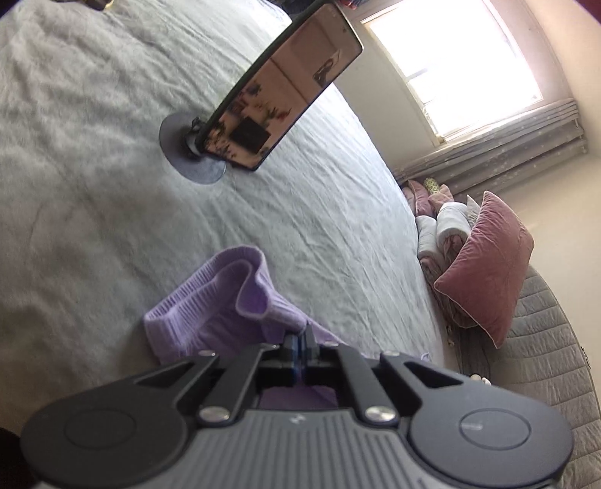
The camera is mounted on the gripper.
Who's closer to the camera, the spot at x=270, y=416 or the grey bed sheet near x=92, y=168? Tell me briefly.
the spot at x=270, y=416
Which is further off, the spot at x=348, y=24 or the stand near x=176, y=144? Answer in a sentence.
The farther one is the stand near x=176, y=144.
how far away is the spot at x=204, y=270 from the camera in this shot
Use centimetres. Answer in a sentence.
I'd say 20.1 cm.
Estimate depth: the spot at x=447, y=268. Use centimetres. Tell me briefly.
Looks like 114.8 cm.
